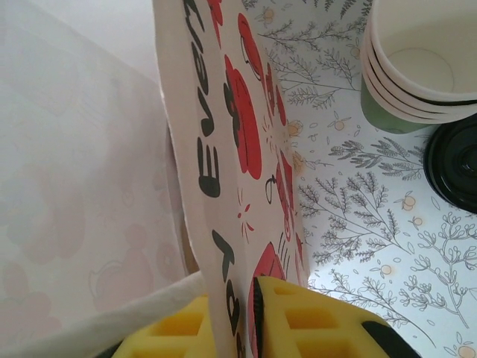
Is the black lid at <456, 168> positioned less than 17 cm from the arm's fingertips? Nope
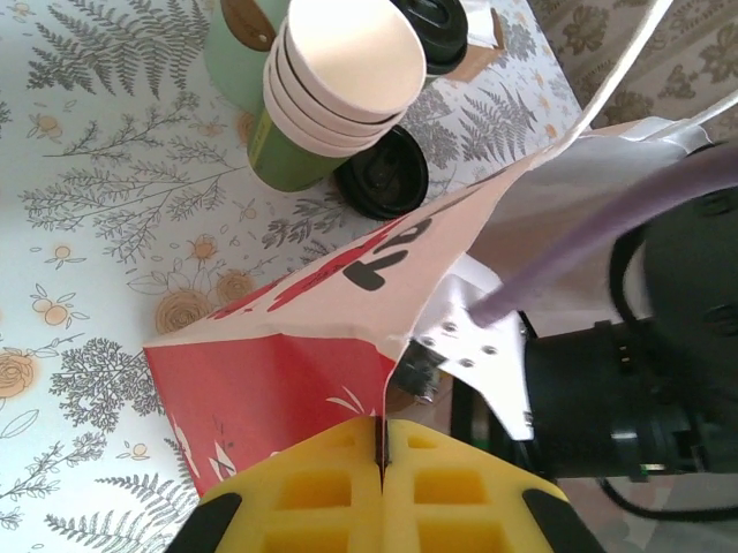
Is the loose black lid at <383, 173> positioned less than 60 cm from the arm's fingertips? Yep
